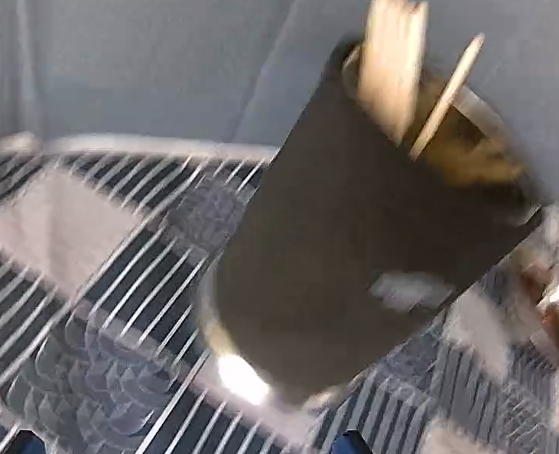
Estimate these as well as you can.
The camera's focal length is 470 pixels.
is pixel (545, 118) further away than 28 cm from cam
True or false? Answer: true
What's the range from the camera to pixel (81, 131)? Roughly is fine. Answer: 29 cm
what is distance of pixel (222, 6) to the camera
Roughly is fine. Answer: 26 cm
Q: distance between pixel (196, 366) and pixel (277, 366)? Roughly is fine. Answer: 4 cm
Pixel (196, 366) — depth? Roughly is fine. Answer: 24 cm
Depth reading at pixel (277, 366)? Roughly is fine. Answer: 23 cm
